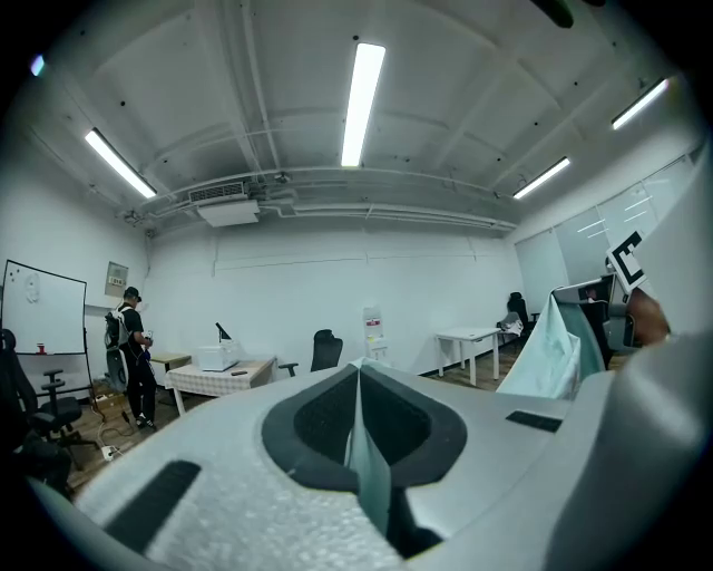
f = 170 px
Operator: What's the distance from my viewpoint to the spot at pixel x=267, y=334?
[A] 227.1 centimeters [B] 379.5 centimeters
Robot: [A]
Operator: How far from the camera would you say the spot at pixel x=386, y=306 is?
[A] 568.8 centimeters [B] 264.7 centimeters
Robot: [B]
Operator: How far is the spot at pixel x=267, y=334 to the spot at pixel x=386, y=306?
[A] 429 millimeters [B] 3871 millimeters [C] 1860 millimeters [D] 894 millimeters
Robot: [C]
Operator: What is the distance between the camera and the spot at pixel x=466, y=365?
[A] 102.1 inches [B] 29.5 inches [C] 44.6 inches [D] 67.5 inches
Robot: [A]
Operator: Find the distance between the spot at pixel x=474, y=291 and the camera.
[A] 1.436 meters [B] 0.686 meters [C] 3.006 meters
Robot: [C]
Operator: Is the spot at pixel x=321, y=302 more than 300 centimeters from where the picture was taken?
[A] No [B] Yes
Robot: [A]
